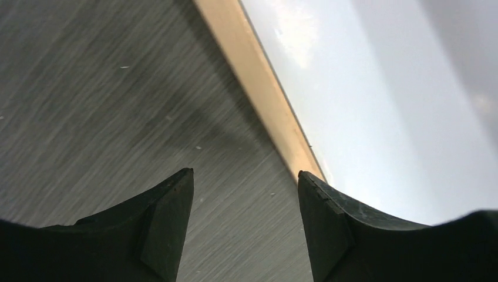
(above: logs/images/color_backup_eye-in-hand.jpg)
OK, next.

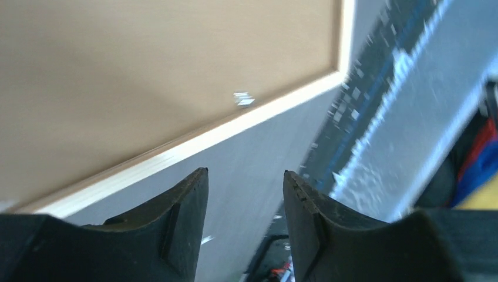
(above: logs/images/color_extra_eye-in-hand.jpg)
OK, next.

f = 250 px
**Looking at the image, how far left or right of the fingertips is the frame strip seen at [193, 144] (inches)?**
1.7 left

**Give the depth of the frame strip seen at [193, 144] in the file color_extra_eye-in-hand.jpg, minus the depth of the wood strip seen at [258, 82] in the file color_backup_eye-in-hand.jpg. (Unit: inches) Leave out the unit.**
2.5

